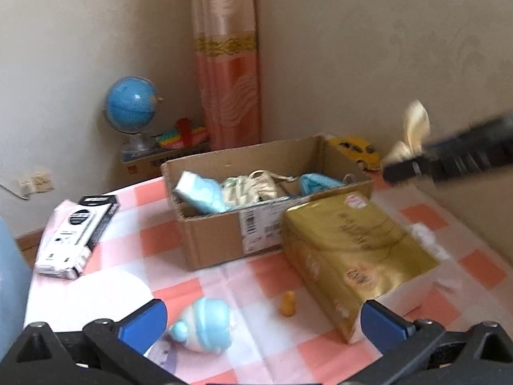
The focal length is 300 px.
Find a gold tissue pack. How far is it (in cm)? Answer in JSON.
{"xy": [351, 253], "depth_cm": 24.3}
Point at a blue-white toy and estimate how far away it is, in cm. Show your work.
Location: (203, 327)
Edge pixels: (176, 321), (233, 328)
Size in pixels = sqrt((233 - 176)^2 + (328 - 321)^2) = 57 px
Actual size ≈ 4.5 cm
Depth = focal length * actual size / size in pixels = 300 * 4.5 / 57 = 23.7 cm
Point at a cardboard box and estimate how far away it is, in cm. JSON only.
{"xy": [212, 239], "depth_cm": 29.3}
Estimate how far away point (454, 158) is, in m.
0.134
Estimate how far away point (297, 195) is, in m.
0.412
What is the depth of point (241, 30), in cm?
72.7
